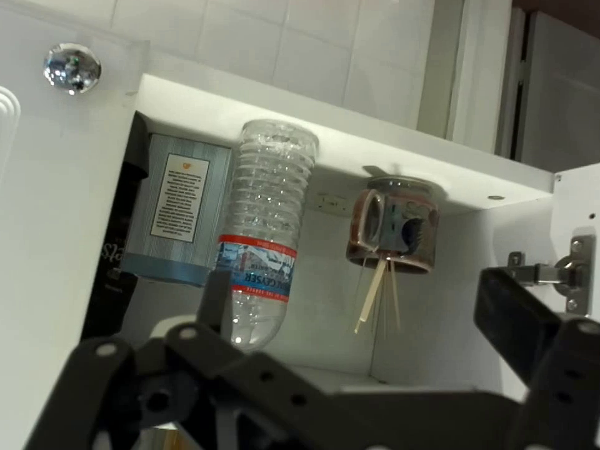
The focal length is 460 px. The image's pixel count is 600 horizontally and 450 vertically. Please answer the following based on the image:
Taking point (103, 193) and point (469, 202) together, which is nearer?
point (103, 193)

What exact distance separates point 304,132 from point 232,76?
0.068 m

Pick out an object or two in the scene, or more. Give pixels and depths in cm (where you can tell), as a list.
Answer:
- water bottle [272, 193]
- blue-and-red GEYSER label [255, 269]: 32.3 cm

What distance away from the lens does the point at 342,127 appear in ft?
1.147

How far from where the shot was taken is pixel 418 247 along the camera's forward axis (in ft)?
1.335

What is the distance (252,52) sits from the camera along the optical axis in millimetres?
639

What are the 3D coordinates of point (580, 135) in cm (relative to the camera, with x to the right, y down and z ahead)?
(128.2, -40.9, 219.6)

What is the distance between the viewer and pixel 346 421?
77 mm

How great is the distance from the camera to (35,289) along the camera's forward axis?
0.823 feet

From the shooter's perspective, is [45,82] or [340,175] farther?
[340,175]

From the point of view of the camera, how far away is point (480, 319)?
16.2 centimetres

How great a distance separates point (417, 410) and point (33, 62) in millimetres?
283

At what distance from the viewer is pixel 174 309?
54.7 centimetres

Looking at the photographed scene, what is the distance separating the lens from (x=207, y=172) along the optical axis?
419 mm

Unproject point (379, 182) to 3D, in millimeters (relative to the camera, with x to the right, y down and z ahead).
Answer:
(73, -40, 429)

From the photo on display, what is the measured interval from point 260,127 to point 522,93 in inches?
81.85

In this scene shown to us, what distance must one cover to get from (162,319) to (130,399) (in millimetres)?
457

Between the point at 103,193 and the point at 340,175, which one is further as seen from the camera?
the point at 340,175
